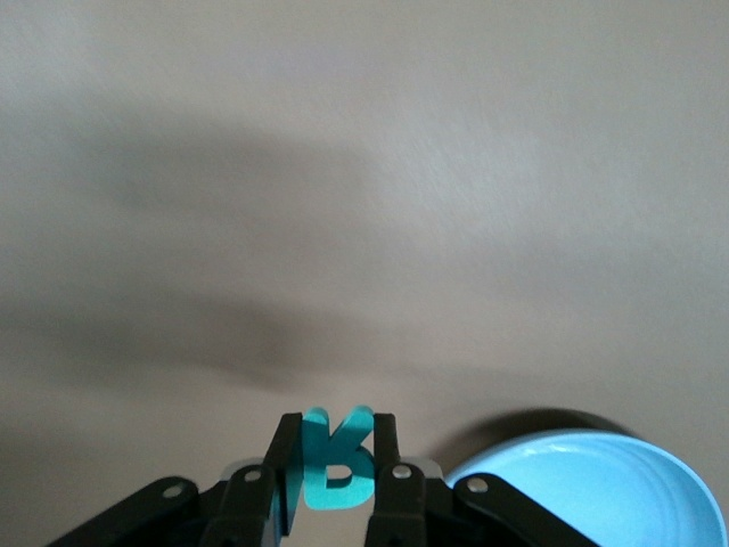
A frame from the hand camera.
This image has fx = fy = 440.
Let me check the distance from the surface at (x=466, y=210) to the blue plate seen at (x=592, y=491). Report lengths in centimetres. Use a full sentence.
Going straight from the surface at (x=466, y=210) to the blue plate seen at (x=592, y=491) covers 18.6 cm.
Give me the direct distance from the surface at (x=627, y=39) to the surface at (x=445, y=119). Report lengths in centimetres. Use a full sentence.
The distance from the surface at (x=627, y=39) to the surface at (x=445, y=119) is 9.4 cm.
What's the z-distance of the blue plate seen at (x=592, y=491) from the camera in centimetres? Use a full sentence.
In camera coordinates, the blue plate seen at (x=592, y=491) has a depth of 26.0 cm.
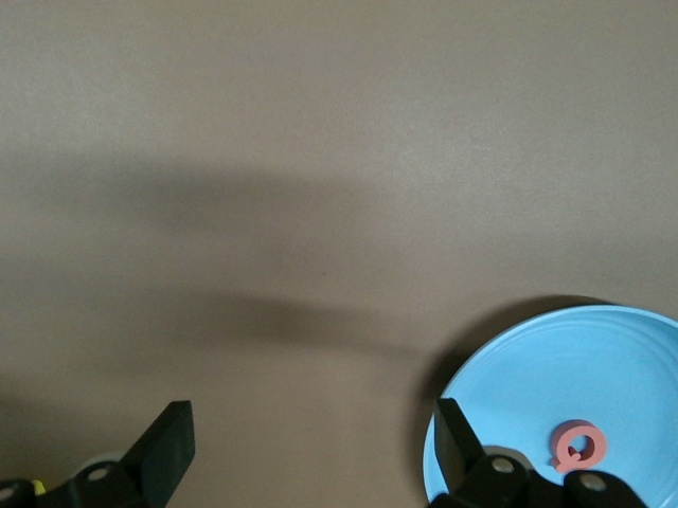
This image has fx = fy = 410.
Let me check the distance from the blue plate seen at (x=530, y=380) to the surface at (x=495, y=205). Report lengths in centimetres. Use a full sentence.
Going straight from the blue plate seen at (x=530, y=380) to the surface at (x=495, y=205) covers 11.4 cm.
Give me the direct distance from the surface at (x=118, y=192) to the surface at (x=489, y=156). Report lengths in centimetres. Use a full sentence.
The distance from the surface at (x=118, y=192) to the surface at (x=489, y=156) is 22.2 cm.
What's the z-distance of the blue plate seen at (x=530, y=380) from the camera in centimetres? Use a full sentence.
In camera coordinates, the blue plate seen at (x=530, y=380) has a depth of 25.9 cm.
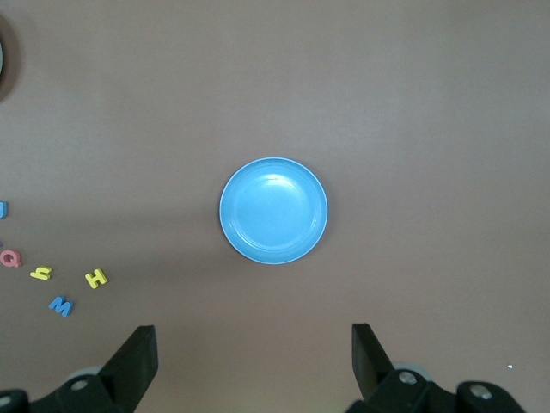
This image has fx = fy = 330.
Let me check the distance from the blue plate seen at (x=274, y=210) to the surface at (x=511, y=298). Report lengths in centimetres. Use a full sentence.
Going straight from the blue plate seen at (x=274, y=210) to the surface at (x=511, y=298) covers 50.1 cm.
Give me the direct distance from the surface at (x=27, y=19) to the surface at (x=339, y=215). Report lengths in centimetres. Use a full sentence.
The distance from the surface at (x=27, y=19) to the surface at (x=339, y=215) is 65.7 cm.
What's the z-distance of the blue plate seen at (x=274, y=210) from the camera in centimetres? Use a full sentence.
In camera coordinates, the blue plate seen at (x=274, y=210) has a depth of 62.4 cm.
